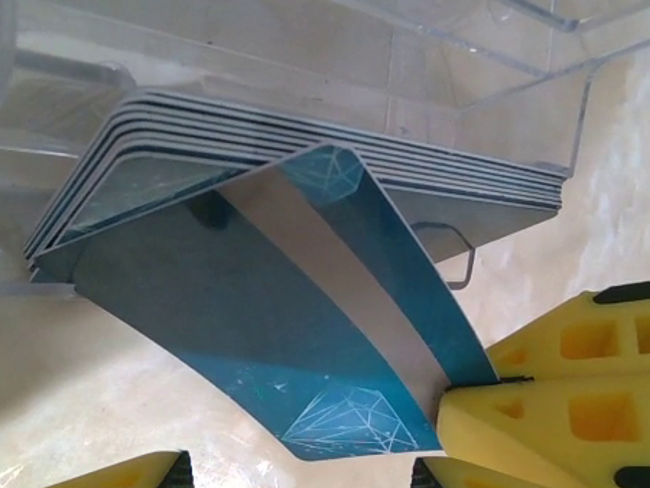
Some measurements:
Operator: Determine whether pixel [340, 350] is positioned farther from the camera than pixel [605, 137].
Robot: No.
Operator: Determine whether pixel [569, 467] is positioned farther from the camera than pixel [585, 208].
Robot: No.
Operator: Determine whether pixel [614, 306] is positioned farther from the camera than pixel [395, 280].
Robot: Yes.
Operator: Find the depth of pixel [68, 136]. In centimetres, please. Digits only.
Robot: 10.4
